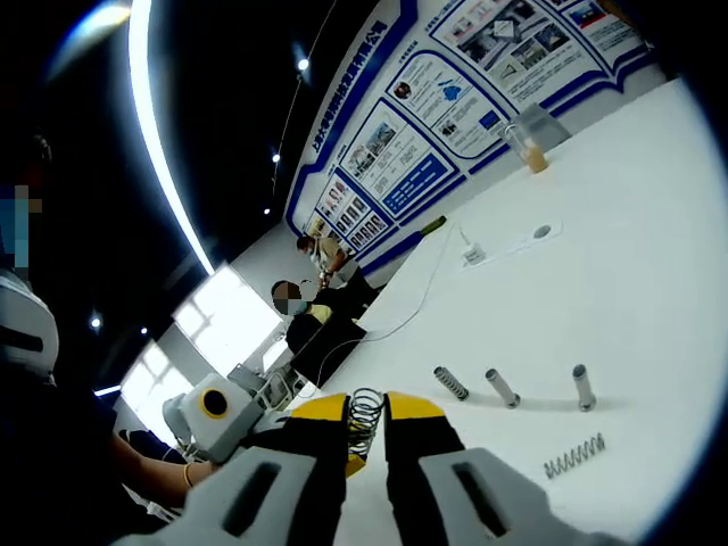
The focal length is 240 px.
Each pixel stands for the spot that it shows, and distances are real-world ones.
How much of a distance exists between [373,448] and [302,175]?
3.88 metres

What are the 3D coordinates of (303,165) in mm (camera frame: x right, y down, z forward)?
(-998, -1784, 3281)

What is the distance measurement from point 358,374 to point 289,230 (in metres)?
5.03

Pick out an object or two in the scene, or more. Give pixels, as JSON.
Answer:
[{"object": "held spring", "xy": [364, 413]}]

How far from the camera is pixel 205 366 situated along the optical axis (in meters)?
3.66

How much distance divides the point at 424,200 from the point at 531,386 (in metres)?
2.61

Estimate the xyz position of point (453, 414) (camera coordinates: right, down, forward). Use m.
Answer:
(0.101, 0.158, 0.240)

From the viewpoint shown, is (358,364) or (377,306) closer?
(358,364)

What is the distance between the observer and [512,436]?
6.20 inches

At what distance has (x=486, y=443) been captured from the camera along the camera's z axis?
17.4 cm

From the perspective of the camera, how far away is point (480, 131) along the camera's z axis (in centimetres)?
159.1

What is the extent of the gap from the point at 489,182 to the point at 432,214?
83.0 cm

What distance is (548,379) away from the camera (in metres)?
0.17

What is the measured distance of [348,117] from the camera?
87.71 inches

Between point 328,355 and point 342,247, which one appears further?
point 342,247

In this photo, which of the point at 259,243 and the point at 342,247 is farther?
the point at 259,243

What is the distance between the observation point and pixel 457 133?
5.694 ft

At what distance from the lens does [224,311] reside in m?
4.10
